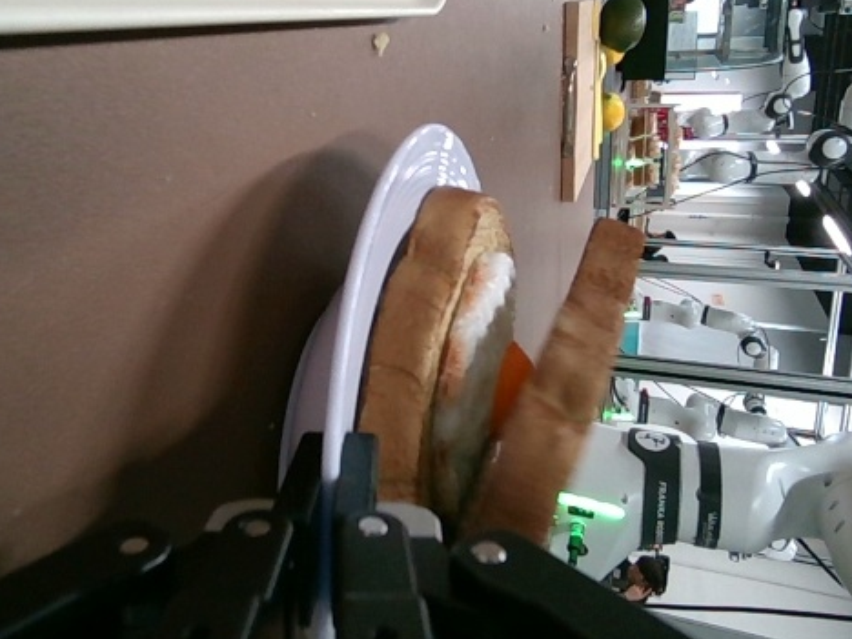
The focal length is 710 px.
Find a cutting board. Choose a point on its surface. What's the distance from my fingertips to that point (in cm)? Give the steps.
Where the fingertips would meet: pixel (334, 498), depth ≈ 16.4 cm
Cutting board: pixel (581, 88), depth ≈ 86.2 cm
Ahead = object depth - fingertip depth = 86.2 - 16.4 = 69.8 cm
Right of the fingertips ≈ 25.8 cm
Down from the fingertips ≈ -23.8 cm
Straight-line distance = √(ahead² + right² + down²) = √(69.8² + 25.8² + (-23.8)²) = 78.1 cm
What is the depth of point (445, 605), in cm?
10.8
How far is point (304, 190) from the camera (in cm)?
21.0
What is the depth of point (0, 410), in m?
0.113
